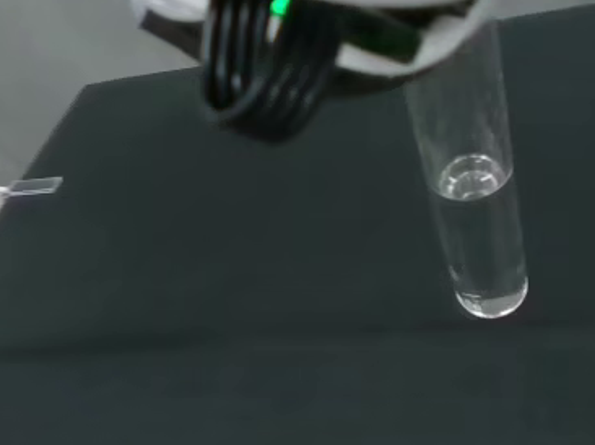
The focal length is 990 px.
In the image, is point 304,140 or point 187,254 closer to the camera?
point 187,254

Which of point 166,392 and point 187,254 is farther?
point 187,254

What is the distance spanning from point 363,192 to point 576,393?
21.8 cm

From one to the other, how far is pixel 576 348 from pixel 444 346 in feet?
0.22

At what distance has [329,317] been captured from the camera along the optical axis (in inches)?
22.35

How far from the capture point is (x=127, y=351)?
588 mm

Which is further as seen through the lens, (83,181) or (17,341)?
(83,181)

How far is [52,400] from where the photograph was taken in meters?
0.57

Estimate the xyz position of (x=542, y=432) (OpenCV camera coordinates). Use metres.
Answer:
(0.114, 0.099, 0.470)

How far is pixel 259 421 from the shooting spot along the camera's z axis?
20.39 inches

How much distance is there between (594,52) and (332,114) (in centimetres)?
18.8

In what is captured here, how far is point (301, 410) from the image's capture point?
1.698 ft

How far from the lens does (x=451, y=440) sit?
1.568 feet

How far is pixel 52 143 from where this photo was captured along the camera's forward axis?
32.21 inches

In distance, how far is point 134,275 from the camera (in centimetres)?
64.7

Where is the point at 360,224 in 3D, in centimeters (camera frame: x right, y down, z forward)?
(3.9, 0.2, 62.7)

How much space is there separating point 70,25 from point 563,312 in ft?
3.16
